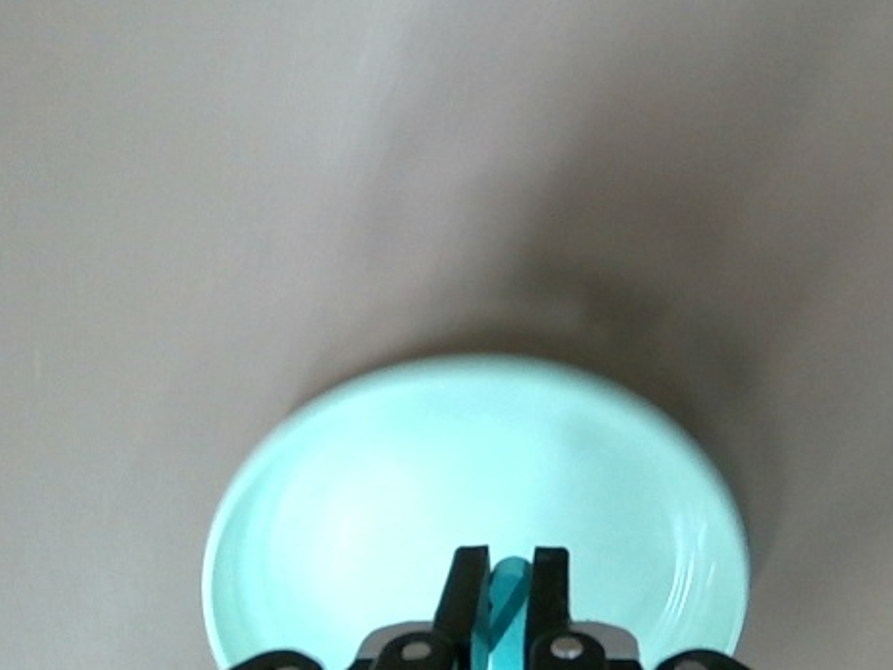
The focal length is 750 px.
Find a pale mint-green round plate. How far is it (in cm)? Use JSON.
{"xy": [514, 454], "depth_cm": 27.6}
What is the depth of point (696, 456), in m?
0.26
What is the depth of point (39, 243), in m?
0.25
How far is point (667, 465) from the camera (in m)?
0.27
